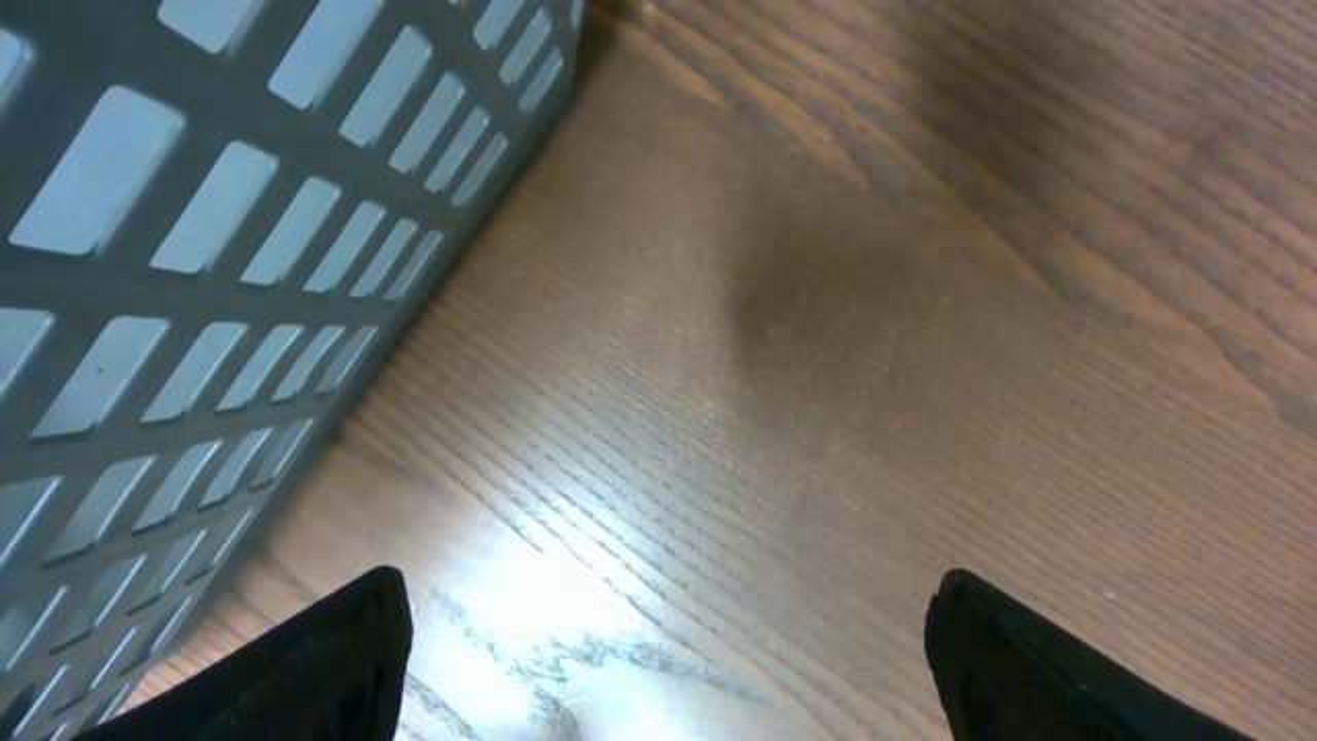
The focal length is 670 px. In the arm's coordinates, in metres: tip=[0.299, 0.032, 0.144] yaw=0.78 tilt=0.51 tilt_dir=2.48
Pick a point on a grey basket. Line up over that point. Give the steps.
Grey basket: pixel (268, 147)
Spot straight below the gripper: (687, 480)
Gap right in the image ≈ -0.072 m
Gap up in the image ≈ 0.074 m
Image right, in the arm's axes = (cos(yaw), sin(yaw)) = (cos(0.78), sin(0.78)) = (0.711, 0.703)
Image up, in the arm's axes = (-sin(yaw), cos(yaw)) = (-0.703, 0.711)
Move = gap right × image right + gap up × image up = -0.072 × (0.711, 0.703) + 0.074 × (-0.703, 0.711) = (-0.103, 0.002) m
Target = tip + move = (0.299, 0.032) + (-0.103, 0.002) = (0.196, 0.034) m
Distance to move = √((-0.103)² + 0.002²) = 0.103 m
Lined up to begin with (within 0.02 m)? 0.103 ≥ 0.02, so no
